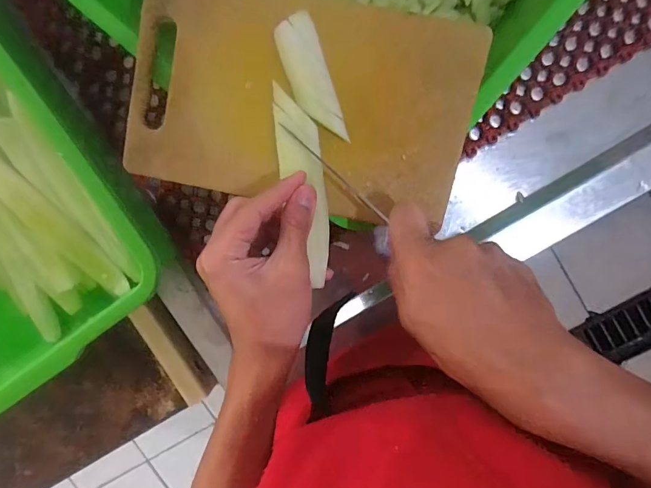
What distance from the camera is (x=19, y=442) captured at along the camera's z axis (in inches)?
19.02

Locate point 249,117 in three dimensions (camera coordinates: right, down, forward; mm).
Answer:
(-57, -92, 306)

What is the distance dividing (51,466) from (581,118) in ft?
2.324

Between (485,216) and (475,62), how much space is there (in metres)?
0.196

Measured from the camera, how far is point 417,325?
0.264 meters

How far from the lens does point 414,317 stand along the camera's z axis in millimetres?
265

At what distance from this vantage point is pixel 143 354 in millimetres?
459

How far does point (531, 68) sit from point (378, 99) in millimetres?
223

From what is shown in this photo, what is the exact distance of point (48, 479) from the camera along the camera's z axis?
0.490 meters

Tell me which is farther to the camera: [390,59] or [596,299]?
[596,299]

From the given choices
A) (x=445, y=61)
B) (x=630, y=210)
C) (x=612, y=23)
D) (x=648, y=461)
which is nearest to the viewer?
(x=648, y=461)

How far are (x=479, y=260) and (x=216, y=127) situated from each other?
0.203m

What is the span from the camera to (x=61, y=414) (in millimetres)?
478

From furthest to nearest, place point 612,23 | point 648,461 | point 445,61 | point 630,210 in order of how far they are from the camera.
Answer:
point 630,210, point 612,23, point 445,61, point 648,461

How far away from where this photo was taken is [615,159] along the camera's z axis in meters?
0.435

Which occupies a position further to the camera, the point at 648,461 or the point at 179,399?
the point at 179,399

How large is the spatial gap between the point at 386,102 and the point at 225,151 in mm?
122

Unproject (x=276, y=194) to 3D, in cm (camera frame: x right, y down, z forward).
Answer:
(-3.4, -3.4, 28.5)

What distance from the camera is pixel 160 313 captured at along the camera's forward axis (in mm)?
458

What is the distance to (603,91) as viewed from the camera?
0.432m

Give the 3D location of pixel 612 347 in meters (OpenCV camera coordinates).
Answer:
(0.899, 0.326, 1.376)

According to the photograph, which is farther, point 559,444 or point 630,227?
point 630,227

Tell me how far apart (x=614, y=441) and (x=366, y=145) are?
0.225 m
